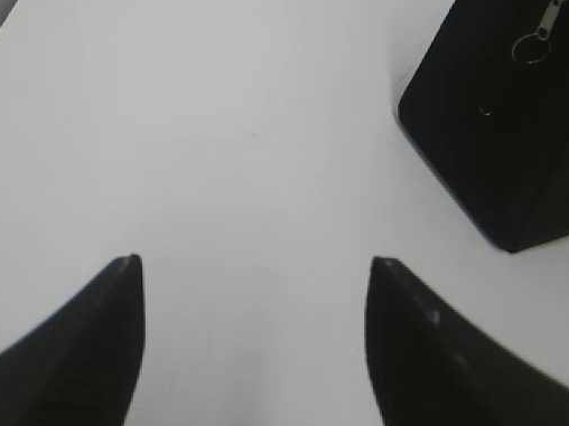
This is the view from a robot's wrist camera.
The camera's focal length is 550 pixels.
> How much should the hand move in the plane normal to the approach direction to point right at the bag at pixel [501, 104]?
16.3 cm to the right; 2.4 cm down
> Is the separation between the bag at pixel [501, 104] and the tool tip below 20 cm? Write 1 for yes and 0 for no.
0
